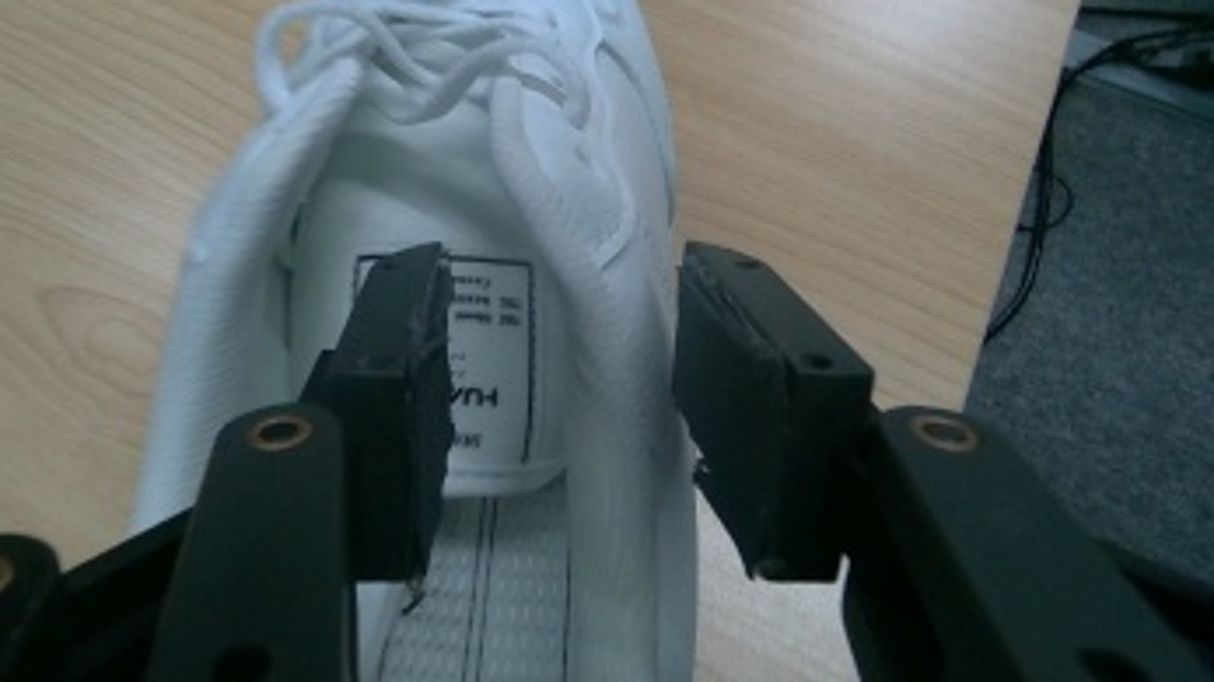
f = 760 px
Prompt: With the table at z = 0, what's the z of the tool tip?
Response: approx. 9 centimetres

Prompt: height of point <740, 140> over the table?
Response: approx. 0 centimetres

